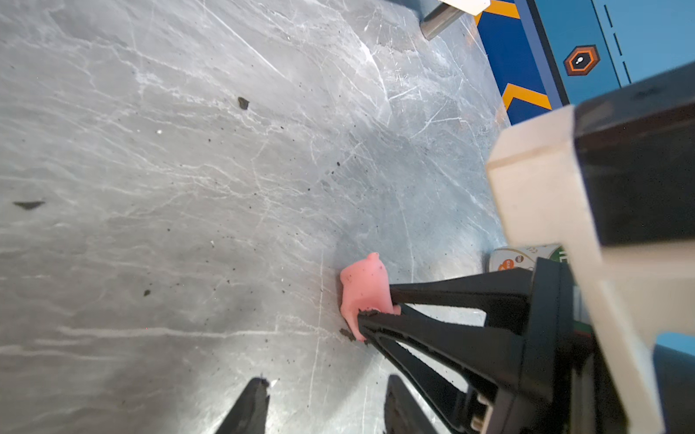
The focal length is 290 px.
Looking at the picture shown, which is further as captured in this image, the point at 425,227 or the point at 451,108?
the point at 451,108

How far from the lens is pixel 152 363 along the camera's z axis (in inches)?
4.21

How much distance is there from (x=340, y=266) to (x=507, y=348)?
99mm

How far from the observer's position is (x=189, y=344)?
0.384 ft

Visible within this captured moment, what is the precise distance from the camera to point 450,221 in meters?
0.305

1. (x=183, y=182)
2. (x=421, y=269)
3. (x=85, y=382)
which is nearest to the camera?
(x=85, y=382)

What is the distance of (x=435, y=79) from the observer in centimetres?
35.7

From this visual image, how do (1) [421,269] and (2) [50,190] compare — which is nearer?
(2) [50,190]

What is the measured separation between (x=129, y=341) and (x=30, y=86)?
9.5cm

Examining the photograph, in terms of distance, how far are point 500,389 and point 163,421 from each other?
0.126m

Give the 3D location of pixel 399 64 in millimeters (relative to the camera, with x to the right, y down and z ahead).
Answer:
(50, -143, 303)

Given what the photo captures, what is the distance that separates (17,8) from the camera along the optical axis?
102mm

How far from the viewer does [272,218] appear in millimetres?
159

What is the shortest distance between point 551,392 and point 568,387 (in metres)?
0.014

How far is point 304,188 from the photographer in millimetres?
180

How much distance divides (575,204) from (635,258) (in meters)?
0.018

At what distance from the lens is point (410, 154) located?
281 millimetres

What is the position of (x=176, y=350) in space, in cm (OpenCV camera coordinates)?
(-7.0, 5.1, 11.3)

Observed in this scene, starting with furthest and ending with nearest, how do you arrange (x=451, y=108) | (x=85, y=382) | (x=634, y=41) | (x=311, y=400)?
(x=634, y=41), (x=451, y=108), (x=311, y=400), (x=85, y=382)

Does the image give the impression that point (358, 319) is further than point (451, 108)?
No

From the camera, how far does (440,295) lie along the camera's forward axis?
0.507ft

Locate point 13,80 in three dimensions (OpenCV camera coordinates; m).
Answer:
(-0.119, -0.046, 0.097)

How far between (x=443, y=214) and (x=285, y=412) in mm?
221
